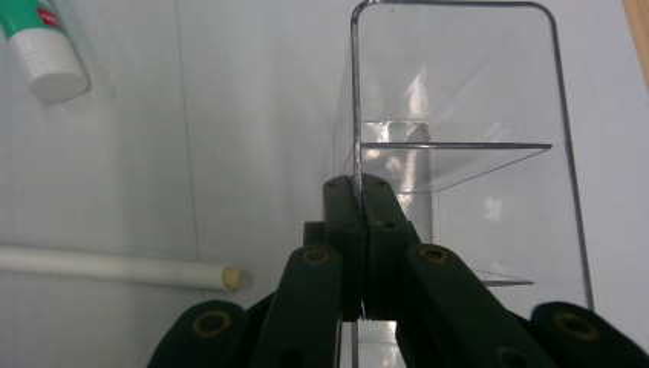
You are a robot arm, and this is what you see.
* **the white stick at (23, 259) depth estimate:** 6 in
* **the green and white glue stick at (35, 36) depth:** 6 in
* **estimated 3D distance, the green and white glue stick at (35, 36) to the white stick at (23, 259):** 4 in
